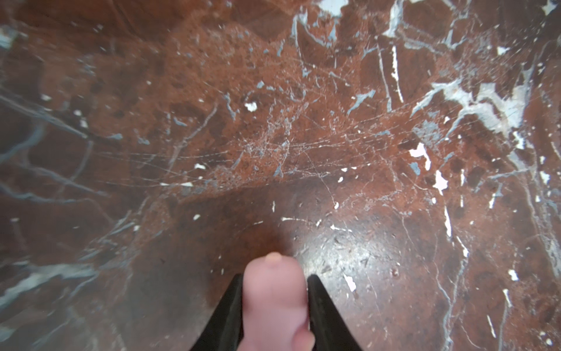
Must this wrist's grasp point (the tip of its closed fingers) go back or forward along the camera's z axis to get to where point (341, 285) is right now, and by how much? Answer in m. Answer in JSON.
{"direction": "forward", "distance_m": 0.025}

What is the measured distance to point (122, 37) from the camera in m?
0.10

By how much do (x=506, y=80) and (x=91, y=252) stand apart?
27.1 cm

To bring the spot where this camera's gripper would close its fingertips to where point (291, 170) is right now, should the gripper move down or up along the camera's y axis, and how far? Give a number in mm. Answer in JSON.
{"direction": "up", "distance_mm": 53}

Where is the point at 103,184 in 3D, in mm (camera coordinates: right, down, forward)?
(-91, 5, 102)

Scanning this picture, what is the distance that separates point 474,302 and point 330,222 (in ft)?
0.37

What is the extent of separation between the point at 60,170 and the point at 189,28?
0.10 meters

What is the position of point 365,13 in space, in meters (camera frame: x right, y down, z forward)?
(0.053, -0.091, 0.120)

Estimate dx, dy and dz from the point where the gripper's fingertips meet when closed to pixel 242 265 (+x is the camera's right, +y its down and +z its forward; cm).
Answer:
(-2.0, -0.3, 1.7)

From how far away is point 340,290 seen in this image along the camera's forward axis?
0.390 feet

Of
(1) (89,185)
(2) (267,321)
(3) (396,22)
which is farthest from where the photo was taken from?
(3) (396,22)

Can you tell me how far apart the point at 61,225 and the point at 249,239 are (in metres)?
0.10

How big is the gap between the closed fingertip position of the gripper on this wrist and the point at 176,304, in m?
0.06

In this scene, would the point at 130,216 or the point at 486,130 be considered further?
the point at 486,130

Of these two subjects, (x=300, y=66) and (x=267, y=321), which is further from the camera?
(x=300, y=66)

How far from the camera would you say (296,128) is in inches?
4.53

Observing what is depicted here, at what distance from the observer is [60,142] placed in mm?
100

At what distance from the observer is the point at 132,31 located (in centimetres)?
10.3

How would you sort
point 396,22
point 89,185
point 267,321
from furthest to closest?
1. point 396,22
2. point 89,185
3. point 267,321

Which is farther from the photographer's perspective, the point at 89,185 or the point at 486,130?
the point at 486,130

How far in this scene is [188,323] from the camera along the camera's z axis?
0.354ft

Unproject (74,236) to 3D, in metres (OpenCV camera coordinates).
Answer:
(-0.105, 0.030, 0.101)

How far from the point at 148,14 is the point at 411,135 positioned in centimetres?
16.4

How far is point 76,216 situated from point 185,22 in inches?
4.35

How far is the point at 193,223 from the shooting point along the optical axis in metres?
0.11

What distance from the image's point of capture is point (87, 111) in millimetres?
101

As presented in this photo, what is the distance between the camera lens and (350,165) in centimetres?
11.9
